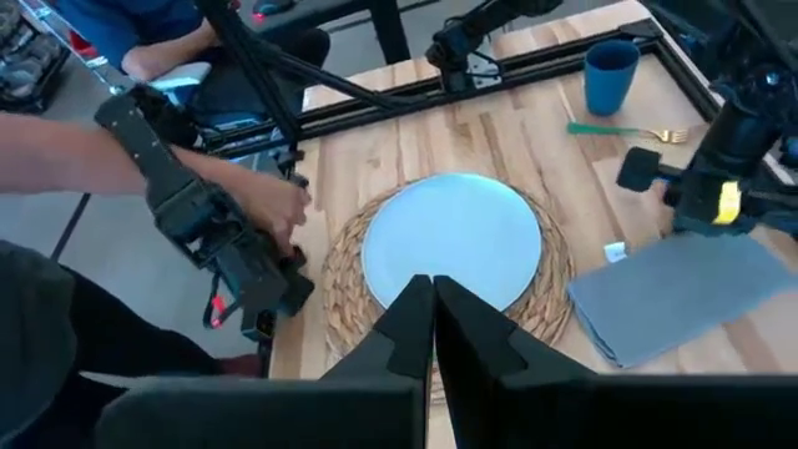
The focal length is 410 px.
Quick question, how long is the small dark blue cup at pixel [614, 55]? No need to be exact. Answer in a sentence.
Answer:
The actual length of the small dark blue cup at pixel [614, 55] is close to 12cm.
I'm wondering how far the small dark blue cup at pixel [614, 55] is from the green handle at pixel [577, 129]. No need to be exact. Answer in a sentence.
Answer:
A string stretched from the green handle at pixel [577, 129] to the small dark blue cup at pixel [614, 55] would measure 12cm.
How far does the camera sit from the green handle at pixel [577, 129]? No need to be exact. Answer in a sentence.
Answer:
In this image, the depth of the green handle at pixel [577, 129] is roughly 70cm.
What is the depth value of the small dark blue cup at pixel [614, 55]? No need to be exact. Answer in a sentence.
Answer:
From the lens, the small dark blue cup at pixel [614, 55] is about 65cm away.
